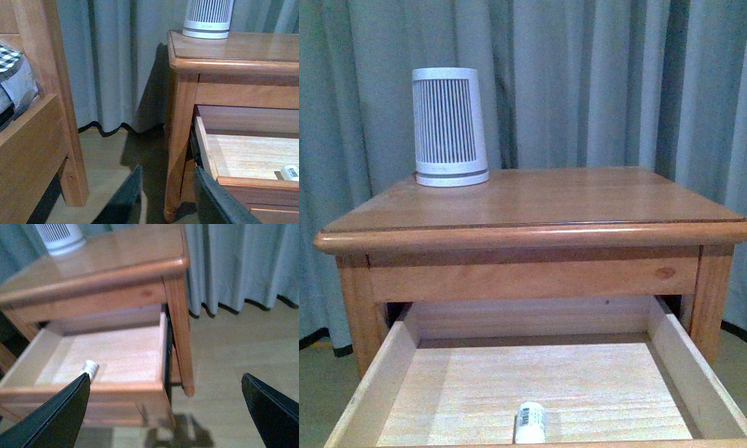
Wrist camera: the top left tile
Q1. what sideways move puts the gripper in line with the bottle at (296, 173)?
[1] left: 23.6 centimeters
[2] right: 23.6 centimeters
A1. 2

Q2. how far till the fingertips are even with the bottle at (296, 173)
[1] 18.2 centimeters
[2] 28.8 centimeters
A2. 1

